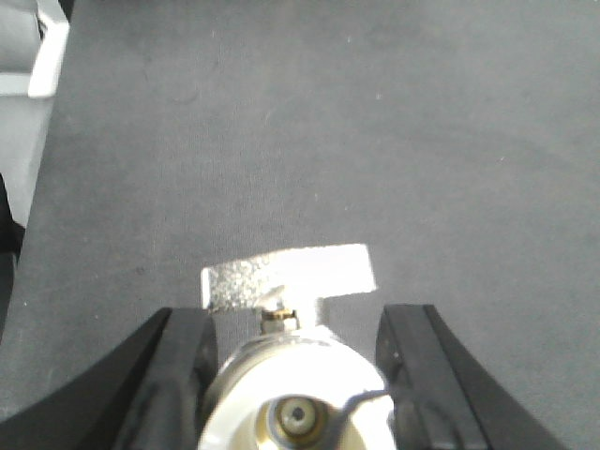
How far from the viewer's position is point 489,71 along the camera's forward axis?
2.151 ft

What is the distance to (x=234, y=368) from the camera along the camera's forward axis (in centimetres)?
9.6

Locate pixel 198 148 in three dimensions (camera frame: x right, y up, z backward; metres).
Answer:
(-0.115, 0.071, -0.585)

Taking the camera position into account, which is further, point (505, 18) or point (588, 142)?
point (505, 18)

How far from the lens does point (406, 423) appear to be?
80 mm

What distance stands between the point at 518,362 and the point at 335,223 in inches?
8.89

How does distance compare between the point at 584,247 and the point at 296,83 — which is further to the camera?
the point at 296,83

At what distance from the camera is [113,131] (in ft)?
1.975

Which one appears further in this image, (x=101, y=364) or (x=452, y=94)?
(x=452, y=94)

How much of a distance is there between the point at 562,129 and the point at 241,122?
0.414 metres

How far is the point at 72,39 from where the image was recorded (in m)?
0.702

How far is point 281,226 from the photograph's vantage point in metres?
0.525

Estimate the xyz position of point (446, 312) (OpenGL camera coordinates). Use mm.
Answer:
(159, -109, -470)

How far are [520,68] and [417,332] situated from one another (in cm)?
67.3

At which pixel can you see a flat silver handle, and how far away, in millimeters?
[286, 276], 117 millimeters

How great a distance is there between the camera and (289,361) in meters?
0.092

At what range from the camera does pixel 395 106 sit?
620mm

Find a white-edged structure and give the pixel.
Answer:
[47,56]

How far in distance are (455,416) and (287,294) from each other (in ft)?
0.164
